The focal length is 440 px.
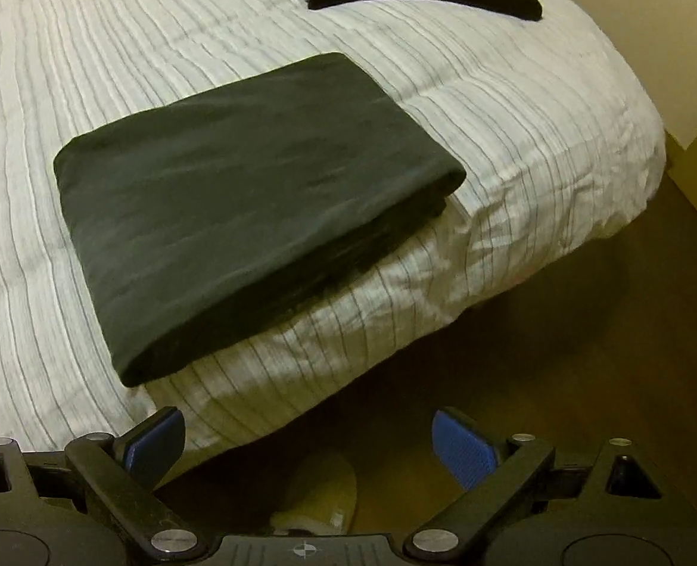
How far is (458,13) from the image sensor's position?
49.3 centimetres

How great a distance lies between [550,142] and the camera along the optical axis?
0.404 metres

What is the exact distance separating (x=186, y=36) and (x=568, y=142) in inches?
19.37

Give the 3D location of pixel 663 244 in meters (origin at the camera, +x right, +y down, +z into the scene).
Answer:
(0.983, -0.124, 1.116)

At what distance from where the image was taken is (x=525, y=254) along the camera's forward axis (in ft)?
1.460

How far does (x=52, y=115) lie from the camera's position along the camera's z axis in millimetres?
444

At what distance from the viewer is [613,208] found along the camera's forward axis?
45.8 centimetres

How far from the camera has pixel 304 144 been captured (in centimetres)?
35.6

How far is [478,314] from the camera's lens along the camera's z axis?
39.19 inches

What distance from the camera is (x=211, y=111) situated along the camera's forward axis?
1.206 feet

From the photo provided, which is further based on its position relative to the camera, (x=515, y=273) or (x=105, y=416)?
(x=515, y=273)

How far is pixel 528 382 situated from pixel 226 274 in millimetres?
834

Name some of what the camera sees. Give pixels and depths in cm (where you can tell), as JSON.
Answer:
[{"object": "dark grey folded garment", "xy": [240, 197], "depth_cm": 33.0}, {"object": "pale slipper", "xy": [323, 495]}]

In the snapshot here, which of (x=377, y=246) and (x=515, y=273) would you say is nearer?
(x=377, y=246)

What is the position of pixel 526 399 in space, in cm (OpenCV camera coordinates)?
(40.4, 25.5, 91.4)

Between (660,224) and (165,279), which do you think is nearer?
(165,279)

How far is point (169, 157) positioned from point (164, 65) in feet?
0.730

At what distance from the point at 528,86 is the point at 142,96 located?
44.4cm
